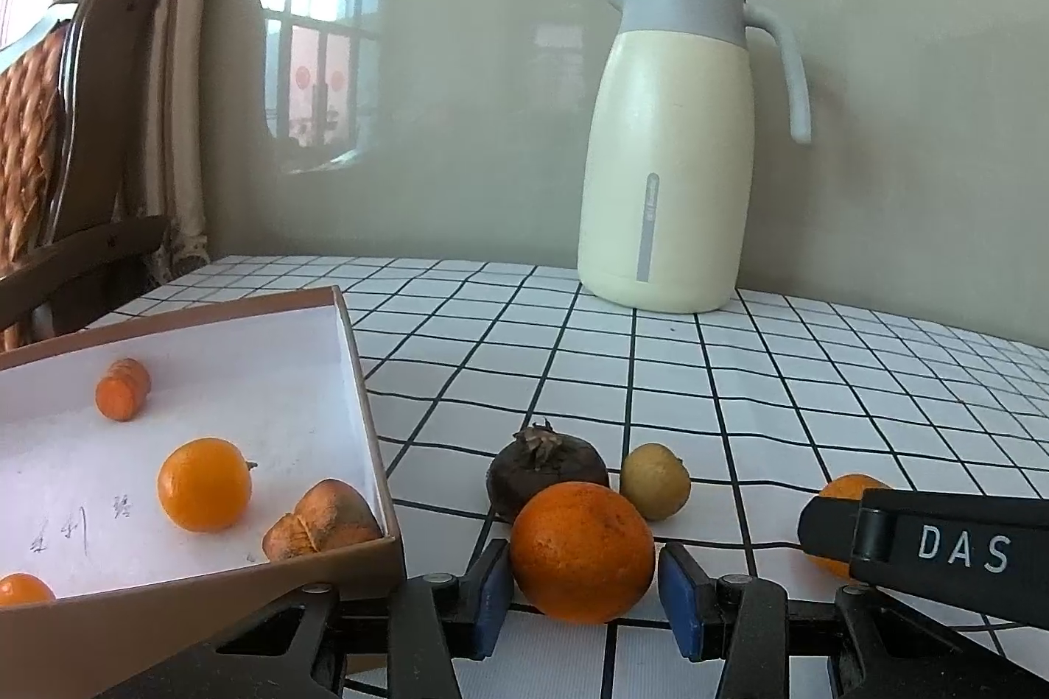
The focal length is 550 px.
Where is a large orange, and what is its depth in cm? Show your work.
Location: (583, 546)
Edges: (510, 552), (653, 552)
Span in the image = 653 − 510 = 143 px
True span ≈ 3.6 cm
Depth = focal length × true span ÷ span in the image = 550 × 3.6 ÷ 143 = 13.8 cm
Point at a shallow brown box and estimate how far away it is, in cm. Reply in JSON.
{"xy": [264, 374], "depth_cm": 26.6}
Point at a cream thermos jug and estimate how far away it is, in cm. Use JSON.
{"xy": [669, 161], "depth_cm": 35.5}
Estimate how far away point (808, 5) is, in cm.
38.2
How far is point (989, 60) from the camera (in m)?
0.365
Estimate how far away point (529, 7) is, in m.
0.415
